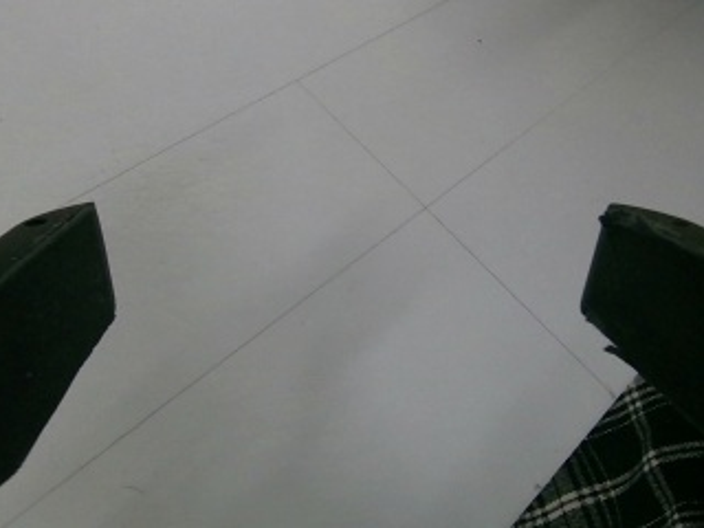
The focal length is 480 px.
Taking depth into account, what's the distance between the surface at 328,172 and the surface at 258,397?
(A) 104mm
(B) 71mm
(A)

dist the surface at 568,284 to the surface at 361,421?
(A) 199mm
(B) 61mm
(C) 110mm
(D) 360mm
(C)

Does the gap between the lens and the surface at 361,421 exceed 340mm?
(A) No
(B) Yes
(A)

